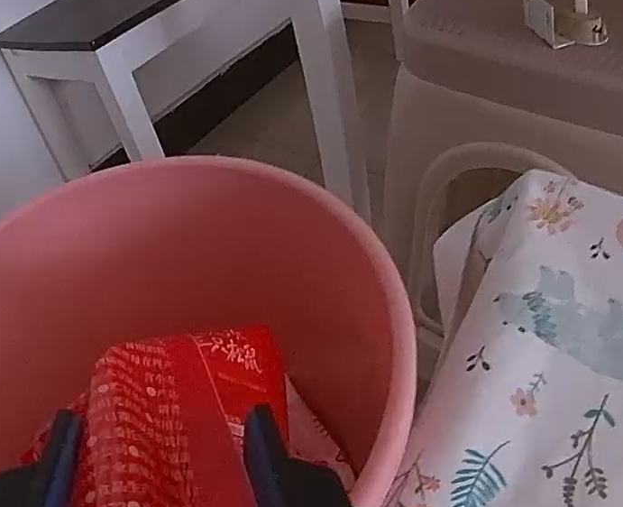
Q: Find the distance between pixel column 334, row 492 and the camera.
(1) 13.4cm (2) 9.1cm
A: (2) 9.1cm
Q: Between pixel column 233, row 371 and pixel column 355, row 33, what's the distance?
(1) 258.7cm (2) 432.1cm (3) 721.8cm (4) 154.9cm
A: (4) 154.9cm
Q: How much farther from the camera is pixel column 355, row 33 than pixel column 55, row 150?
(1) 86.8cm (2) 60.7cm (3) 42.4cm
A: (2) 60.7cm
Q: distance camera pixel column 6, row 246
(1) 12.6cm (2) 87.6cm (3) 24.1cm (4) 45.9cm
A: (3) 24.1cm
